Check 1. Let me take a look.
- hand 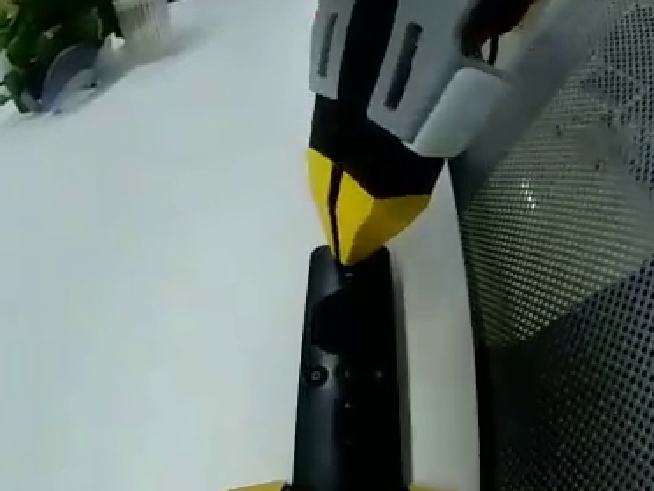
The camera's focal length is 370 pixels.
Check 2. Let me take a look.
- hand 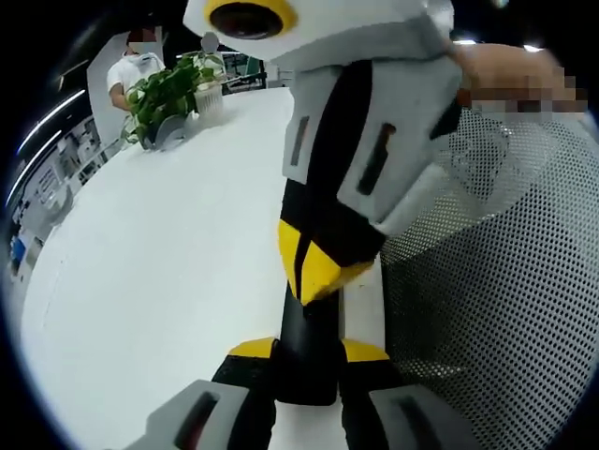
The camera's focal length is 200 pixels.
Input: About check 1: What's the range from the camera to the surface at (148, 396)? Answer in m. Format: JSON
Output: {"answer_m": 0.141}
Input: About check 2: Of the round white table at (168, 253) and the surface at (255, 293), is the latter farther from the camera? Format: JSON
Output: {"answer": false}
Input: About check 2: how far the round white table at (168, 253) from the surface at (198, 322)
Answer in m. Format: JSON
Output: {"answer_m": 0.092}
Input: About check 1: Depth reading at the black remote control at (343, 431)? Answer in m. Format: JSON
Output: {"answer_m": 0.116}
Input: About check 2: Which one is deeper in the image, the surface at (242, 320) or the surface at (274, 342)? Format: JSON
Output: {"answer": "surface at (242, 320)"}
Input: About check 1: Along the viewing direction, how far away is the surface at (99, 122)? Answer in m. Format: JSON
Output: {"answer_m": 0.351}
